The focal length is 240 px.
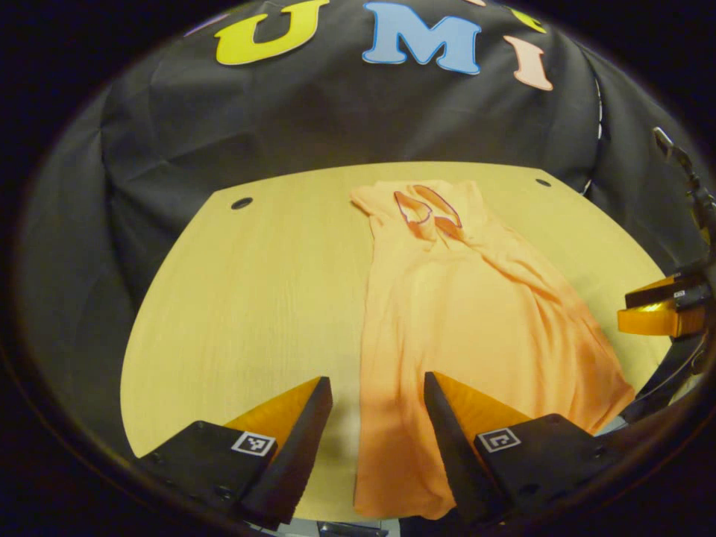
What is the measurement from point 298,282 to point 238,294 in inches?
3.72

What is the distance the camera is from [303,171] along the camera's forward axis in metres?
0.618

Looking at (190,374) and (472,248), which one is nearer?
(190,374)

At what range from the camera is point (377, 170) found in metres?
0.599

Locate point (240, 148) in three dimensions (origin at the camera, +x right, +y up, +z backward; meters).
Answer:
(-0.331, 0.375, -0.525)

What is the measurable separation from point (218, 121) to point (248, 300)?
1.856 ft

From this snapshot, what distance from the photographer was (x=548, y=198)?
0.481m

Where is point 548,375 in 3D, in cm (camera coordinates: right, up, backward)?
(21.3, -13.7, -17.8)

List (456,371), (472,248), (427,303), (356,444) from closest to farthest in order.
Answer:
1. (356,444)
2. (456,371)
3. (427,303)
4. (472,248)

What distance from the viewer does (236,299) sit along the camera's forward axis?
30.7 cm

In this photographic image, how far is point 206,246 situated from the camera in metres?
0.413

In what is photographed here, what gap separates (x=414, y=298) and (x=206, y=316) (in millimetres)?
288

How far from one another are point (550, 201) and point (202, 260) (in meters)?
0.844

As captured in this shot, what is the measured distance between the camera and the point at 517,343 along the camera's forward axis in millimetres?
218

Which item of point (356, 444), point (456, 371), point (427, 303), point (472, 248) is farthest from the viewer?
point (472, 248)

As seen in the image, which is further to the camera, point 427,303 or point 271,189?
point 271,189

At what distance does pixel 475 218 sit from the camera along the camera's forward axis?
388 millimetres

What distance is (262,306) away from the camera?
29.4cm

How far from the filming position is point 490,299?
26.7cm

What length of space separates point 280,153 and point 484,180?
56.3cm

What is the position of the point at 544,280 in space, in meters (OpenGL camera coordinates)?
(0.269, -0.019, -0.268)

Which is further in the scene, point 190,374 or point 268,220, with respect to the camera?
point 268,220

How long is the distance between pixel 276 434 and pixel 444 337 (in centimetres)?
21.1
